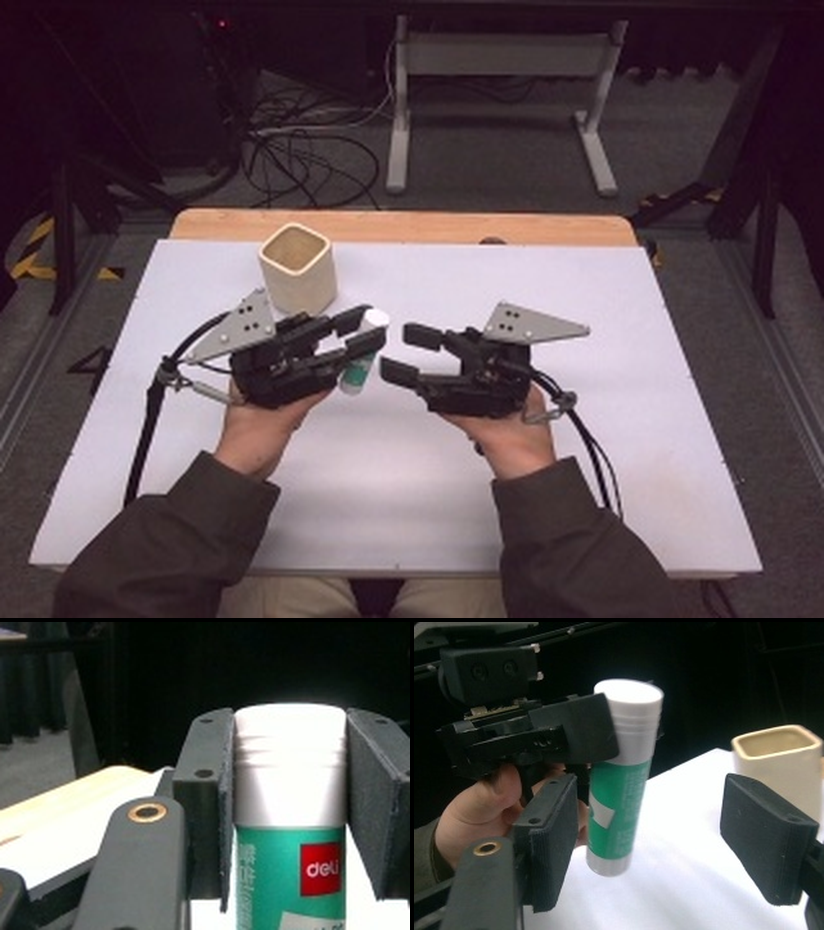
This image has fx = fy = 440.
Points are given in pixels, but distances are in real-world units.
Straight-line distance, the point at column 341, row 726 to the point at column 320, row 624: 39 inches.
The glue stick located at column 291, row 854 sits 4 inches from the camera.
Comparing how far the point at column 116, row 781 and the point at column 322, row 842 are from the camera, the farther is the point at column 116, row 781.
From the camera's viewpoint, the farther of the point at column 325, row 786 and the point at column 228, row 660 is the point at column 228, row 660.
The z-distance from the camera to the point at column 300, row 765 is 4 inches.
